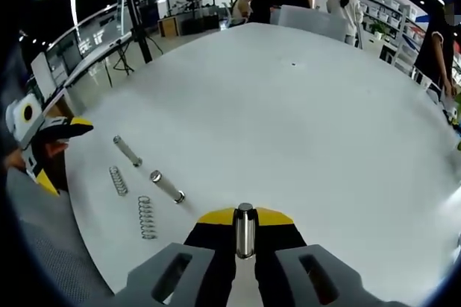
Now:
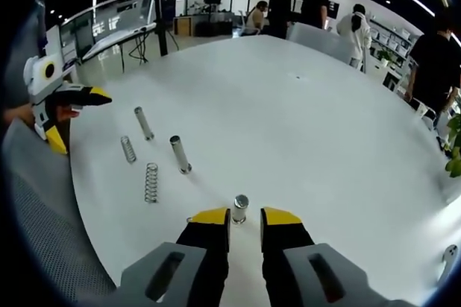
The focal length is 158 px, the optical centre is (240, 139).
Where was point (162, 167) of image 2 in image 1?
[155, 198]
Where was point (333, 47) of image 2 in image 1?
[324, 26]
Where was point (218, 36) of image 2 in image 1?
[205, 31]
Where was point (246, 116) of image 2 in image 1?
[240, 122]
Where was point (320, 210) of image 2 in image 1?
[334, 225]
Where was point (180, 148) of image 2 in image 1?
[166, 182]
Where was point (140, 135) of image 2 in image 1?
[128, 163]
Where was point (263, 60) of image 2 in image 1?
[253, 50]
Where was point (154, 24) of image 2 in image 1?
[130, 33]
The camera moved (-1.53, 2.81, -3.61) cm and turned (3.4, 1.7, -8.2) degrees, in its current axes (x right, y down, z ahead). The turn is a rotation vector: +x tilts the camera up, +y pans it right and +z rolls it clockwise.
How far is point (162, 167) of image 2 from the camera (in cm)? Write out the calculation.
Same point in image 1: (155, 198)
Lens distortion: too large to triangulate
Depth by eye ≈ 19.7 cm
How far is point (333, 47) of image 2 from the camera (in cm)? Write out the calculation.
Same point in image 1: (324, 26)
Lens distortion: too large to triangulate
Depth by eye ≈ 77.3 cm
